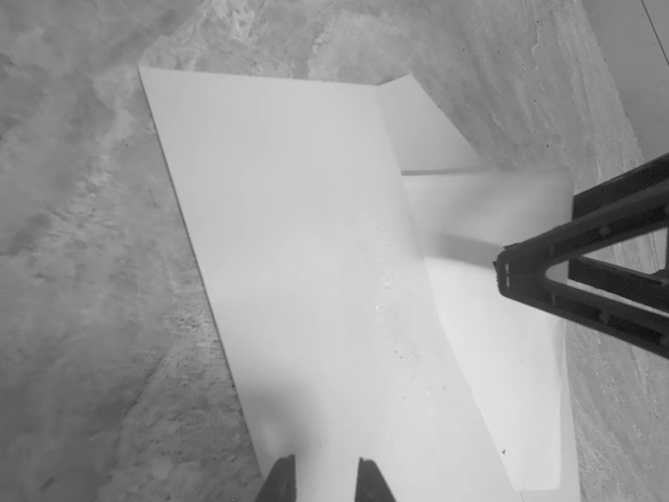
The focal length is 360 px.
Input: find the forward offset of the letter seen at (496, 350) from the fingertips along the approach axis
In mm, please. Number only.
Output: 72
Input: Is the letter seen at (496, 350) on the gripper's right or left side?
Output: right
